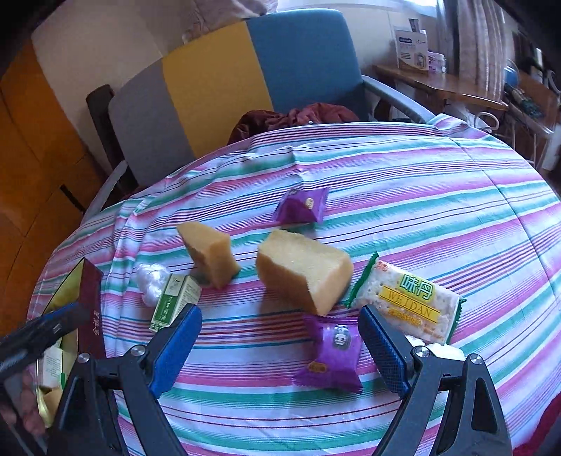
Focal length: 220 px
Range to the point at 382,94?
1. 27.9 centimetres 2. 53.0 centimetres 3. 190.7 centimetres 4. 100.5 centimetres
2
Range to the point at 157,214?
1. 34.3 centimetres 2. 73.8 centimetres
1
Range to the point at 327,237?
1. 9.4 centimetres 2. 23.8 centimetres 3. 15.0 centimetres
2
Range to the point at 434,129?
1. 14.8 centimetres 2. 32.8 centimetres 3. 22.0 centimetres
2
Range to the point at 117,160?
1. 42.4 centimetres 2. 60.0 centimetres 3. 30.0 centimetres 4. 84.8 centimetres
4
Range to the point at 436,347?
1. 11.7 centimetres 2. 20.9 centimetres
1
